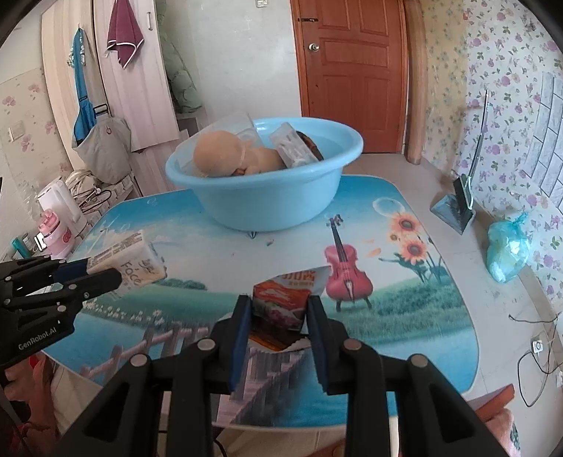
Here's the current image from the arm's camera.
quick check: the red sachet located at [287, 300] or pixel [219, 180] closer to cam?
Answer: the red sachet located at [287, 300]
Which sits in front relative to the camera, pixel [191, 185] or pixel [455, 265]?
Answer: pixel [191, 185]
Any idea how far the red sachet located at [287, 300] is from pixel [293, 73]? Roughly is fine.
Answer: around 161 centimeters
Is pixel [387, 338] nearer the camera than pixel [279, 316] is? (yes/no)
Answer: no
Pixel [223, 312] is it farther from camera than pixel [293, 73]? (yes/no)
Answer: no
